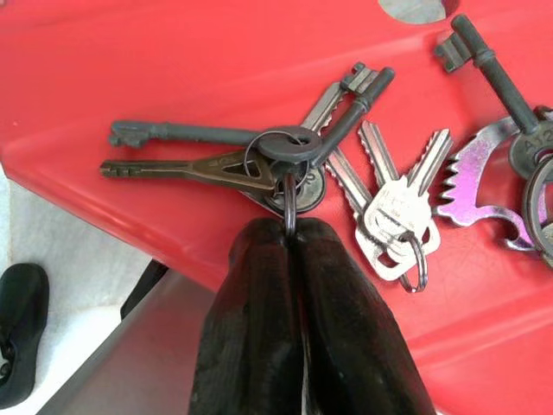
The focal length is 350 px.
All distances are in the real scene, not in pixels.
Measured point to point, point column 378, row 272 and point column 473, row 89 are 0.073 metres apart.
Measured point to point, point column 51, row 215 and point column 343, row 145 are 0.545 metres apart.
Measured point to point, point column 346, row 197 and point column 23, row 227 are 0.572 metres apart.
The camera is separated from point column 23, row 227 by 0.524 metres.
